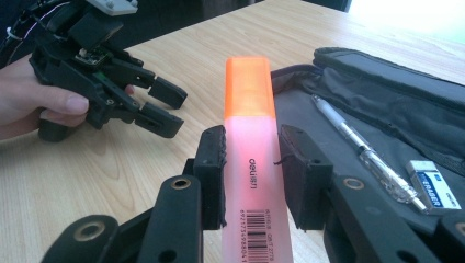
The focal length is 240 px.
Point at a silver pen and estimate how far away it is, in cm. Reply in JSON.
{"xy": [400, 191], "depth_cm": 18.4}
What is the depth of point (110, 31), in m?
0.195
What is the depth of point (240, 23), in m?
0.465
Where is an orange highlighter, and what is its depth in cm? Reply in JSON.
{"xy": [256, 239], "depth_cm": 7.9}
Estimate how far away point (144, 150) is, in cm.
24.5
